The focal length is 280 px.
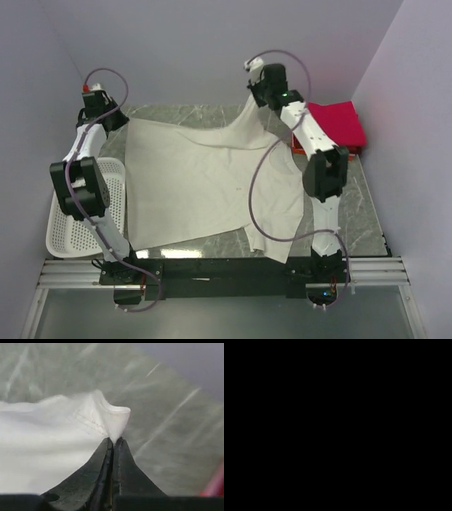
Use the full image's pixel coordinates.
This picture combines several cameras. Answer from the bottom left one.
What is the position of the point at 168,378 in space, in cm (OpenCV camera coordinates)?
(8.0, -6.8, 39.1)

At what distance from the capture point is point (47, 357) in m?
0.36

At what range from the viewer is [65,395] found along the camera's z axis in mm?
356

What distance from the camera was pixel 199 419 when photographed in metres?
0.40

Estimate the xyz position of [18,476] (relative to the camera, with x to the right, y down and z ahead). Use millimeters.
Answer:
(-97, 51, 304)

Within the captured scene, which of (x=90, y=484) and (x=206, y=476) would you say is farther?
(x=206, y=476)

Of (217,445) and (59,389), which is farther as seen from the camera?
(217,445)

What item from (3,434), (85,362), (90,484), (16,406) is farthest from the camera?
(85,362)

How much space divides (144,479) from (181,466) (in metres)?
0.31

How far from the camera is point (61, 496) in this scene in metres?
0.08

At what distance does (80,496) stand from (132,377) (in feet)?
1.04

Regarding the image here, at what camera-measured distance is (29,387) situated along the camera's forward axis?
34.9cm

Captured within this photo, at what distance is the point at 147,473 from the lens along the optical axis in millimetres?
374

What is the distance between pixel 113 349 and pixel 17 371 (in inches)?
5.00

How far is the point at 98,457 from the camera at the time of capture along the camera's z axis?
0.12 m

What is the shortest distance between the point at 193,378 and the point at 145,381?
0.244 ft

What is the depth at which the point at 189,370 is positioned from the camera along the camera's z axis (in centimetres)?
39.2
